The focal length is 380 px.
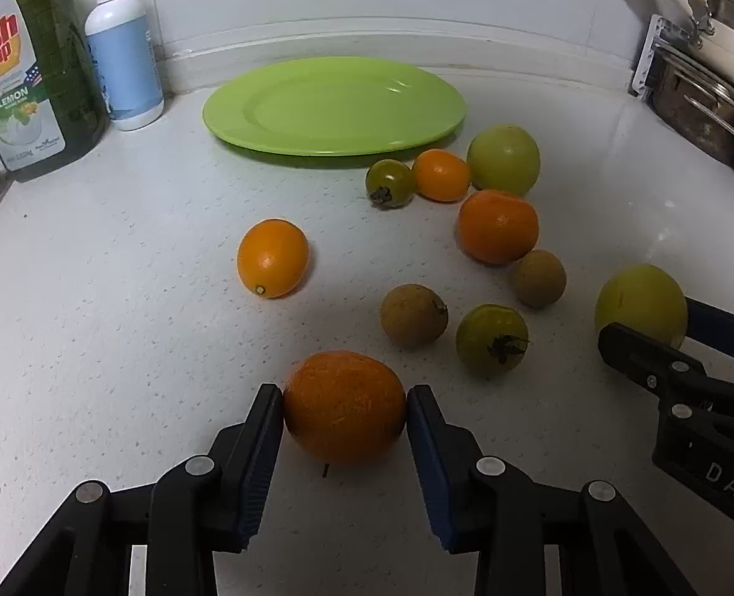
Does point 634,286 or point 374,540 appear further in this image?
point 634,286

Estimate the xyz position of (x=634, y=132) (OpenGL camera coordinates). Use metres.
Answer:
(0.347, 0.210, -0.368)

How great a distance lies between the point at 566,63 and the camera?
0.438 m

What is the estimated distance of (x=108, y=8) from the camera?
0.199 meters

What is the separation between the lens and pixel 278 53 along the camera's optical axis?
353 mm

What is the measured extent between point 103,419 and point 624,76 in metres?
0.787

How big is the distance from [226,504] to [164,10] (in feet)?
1.470

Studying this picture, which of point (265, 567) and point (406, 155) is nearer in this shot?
point (265, 567)

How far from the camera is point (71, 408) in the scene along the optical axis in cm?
13.1

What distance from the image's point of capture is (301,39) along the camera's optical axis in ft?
1.140

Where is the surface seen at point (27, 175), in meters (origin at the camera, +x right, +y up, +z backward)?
(-0.327, 0.121, -0.246)

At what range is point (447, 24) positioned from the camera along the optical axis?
0.381 meters

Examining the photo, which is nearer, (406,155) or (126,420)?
(126,420)

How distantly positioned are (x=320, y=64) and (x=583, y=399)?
0.384 meters

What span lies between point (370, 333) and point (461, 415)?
0.053 metres

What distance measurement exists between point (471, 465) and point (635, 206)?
287 mm

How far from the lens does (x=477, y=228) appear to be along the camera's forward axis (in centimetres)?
17.9

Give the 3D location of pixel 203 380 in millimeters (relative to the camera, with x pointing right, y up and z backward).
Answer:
(-68, -35, -148)

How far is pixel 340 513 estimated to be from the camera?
119 millimetres

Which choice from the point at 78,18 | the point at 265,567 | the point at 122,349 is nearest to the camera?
the point at 265,567

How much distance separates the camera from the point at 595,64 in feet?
1.456

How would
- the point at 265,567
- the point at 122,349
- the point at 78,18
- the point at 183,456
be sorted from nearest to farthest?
the point at 265,567 → the point at 183,456 → the point at 122,349 → the point at 78,18

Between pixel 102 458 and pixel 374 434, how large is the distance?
11.5 centimetres
